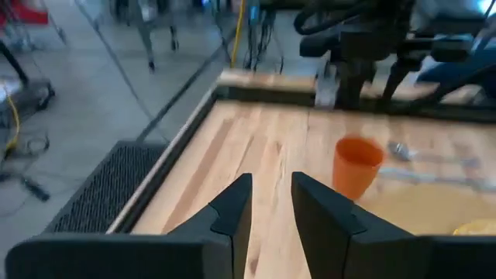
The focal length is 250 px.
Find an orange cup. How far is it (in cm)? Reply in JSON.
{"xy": [359, 154], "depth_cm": 43.8}
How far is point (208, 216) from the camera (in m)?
0.066
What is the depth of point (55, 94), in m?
2.556
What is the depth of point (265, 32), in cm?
321.7
